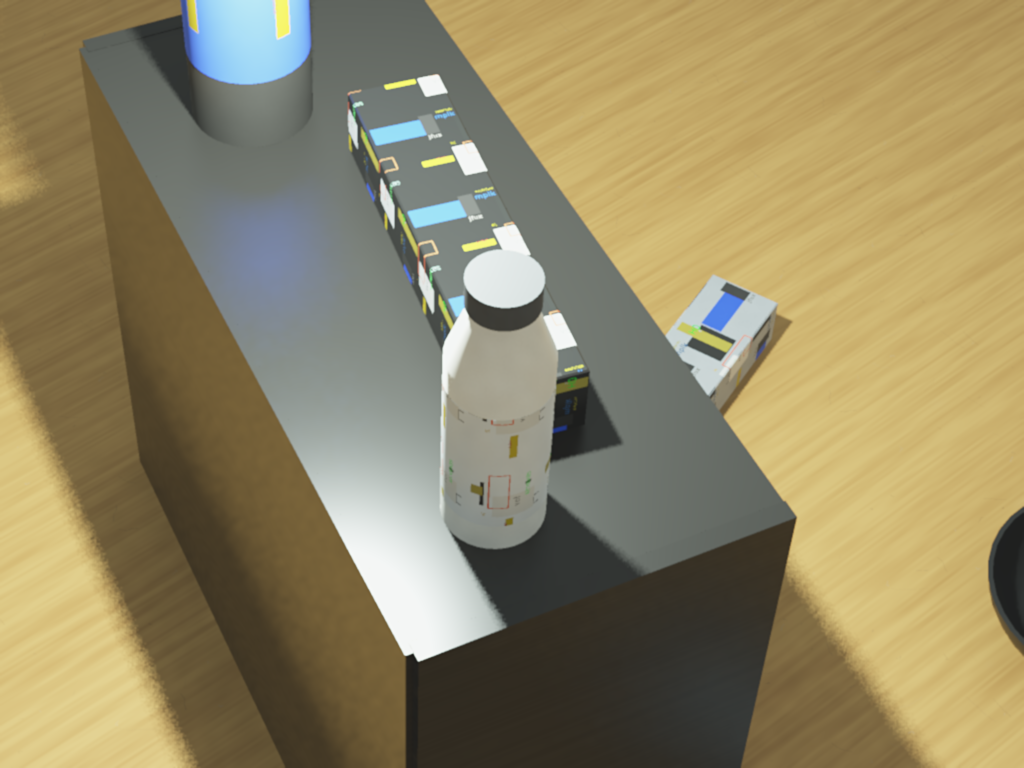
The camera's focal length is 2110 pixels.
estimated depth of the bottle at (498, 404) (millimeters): 802
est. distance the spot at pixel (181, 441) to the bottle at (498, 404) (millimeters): 395
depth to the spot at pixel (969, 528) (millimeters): 1306
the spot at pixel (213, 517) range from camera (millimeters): 1137
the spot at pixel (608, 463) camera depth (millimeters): 902
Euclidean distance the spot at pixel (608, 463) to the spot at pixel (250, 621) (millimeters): 307
